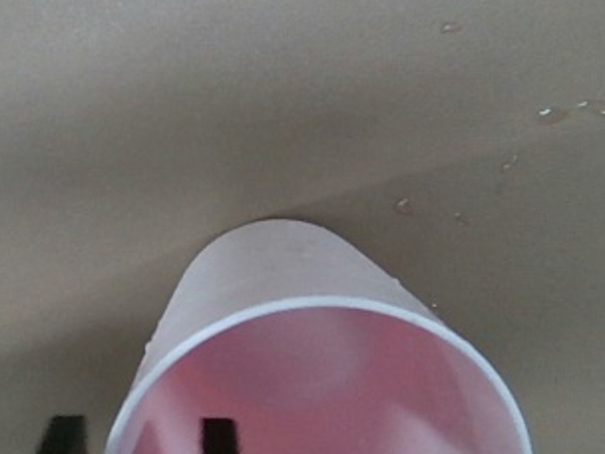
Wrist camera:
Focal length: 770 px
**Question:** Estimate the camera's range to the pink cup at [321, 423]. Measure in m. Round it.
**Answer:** Around 0.21 meters.

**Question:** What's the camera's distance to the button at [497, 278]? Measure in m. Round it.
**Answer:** Button not visible.

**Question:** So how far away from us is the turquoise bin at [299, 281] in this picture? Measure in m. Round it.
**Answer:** No turquoise bin visible.

